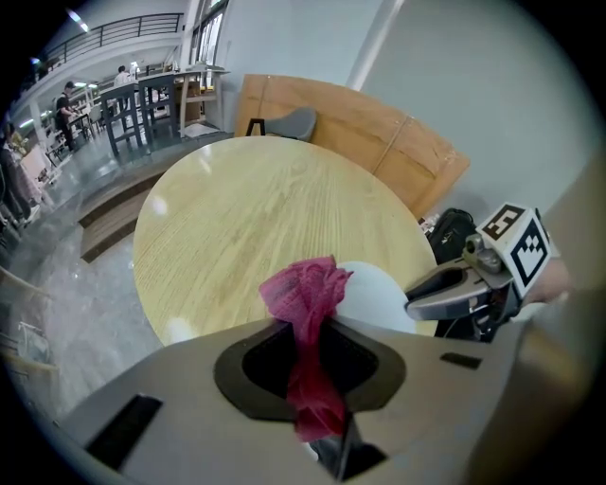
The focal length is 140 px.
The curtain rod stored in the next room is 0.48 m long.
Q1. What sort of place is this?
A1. It looks like a spacious indoor area with a shiny floor, tall chairs and an upper level with a railing.

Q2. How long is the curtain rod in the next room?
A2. The curtain rod is 0.48 m long.

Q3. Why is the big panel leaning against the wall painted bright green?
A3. The panel leaning against the wall is actually brown, not bright green.

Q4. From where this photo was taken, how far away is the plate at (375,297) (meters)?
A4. 0.161

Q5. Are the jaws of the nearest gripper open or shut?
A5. Closed on something pinkish-red

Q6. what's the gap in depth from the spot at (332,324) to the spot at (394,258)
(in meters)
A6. 0.145

